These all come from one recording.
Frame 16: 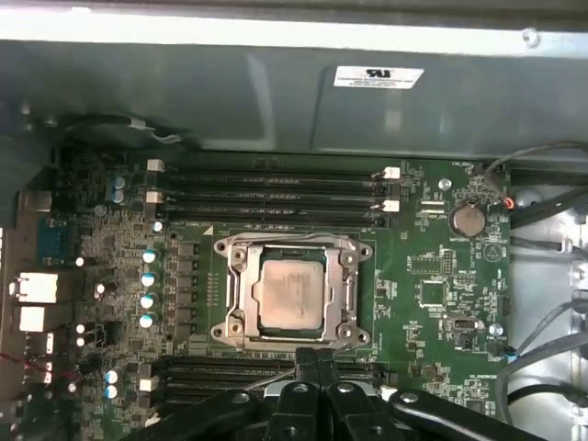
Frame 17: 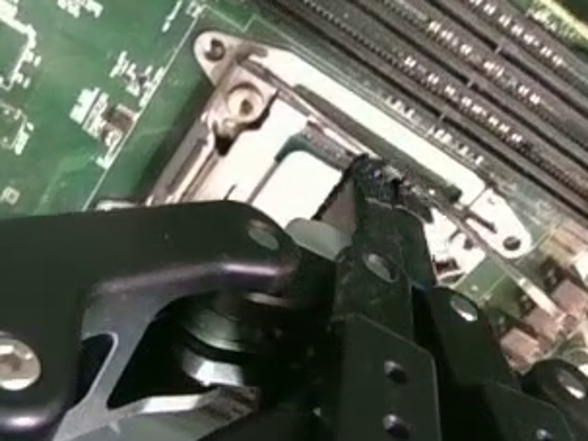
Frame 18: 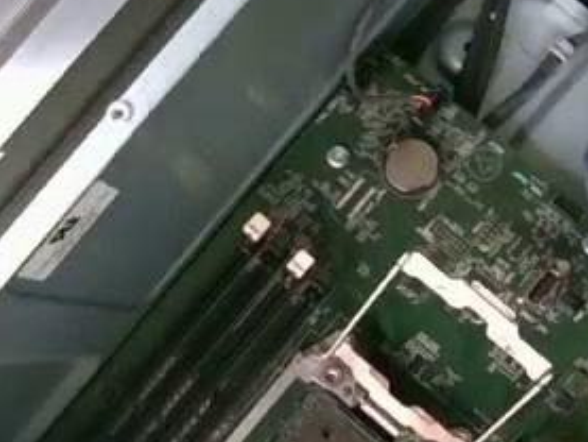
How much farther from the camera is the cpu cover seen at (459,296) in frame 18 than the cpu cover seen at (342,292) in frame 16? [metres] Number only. 0.077
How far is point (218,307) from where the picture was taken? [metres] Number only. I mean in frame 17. 0.105
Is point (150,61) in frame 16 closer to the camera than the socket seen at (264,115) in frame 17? Yes
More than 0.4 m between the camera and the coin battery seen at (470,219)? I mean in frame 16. No
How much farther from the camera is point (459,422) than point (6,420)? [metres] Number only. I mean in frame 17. 0.034
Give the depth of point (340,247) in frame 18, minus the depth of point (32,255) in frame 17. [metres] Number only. 0.231
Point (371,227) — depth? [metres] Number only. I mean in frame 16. 0.238
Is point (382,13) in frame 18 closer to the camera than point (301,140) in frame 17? No
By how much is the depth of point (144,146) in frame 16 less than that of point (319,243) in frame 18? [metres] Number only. 0.079
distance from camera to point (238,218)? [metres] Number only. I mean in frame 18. 0.320
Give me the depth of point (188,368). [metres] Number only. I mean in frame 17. 0.106
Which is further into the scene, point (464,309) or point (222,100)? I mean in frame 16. point (464,309)
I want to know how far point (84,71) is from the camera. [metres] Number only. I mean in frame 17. 0.191
